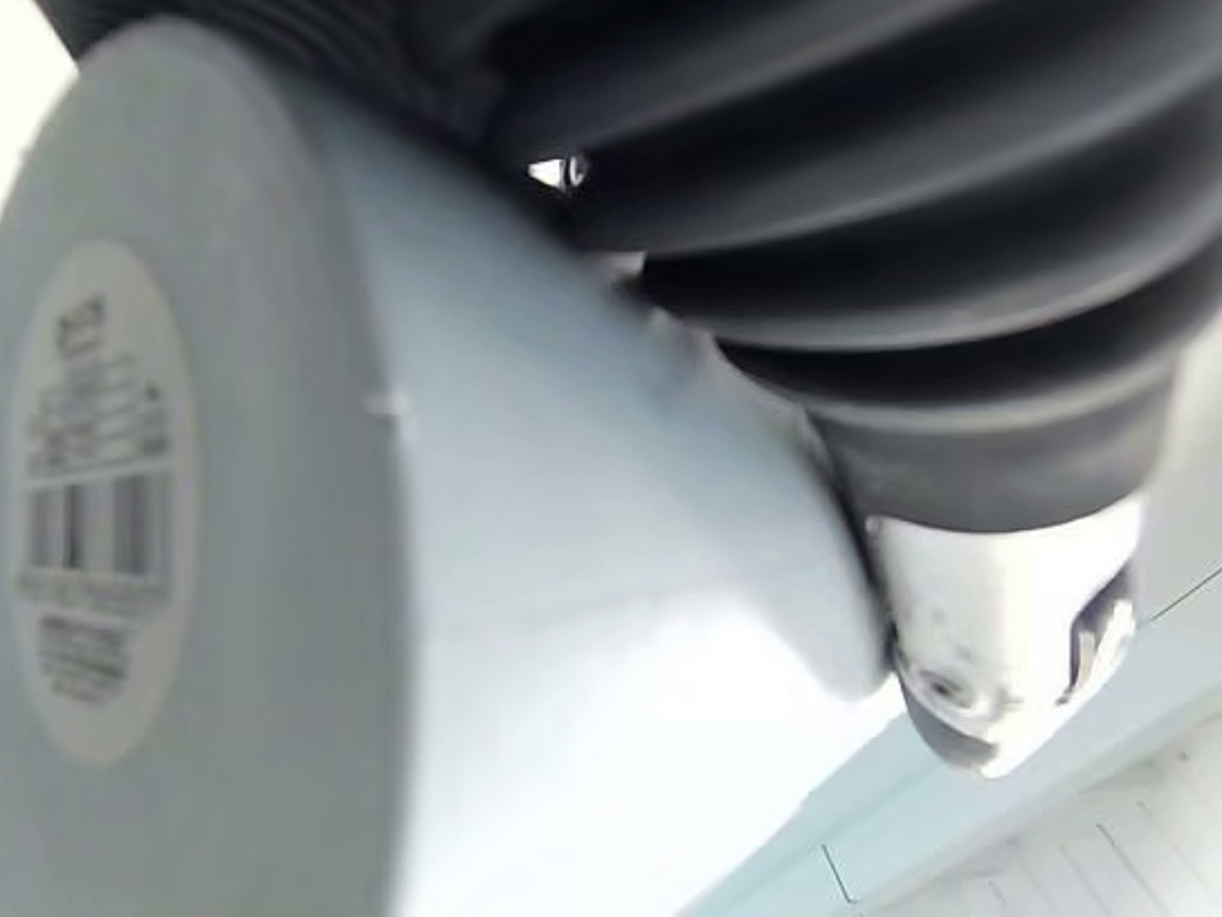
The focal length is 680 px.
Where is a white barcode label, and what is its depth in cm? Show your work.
Position in the image: (106, 457)
Opposite edges: (103, 243), (103, 763)
Apparent size = 763 - 243 = 520 px
Actual size ≈ 5.0 cm
Distance from the camera = focal length × actual size / apparent size = 680 × 5.0 / 520 = 6.5 cm
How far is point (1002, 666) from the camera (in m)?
0.083
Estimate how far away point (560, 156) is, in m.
0.064
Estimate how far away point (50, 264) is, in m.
0.073
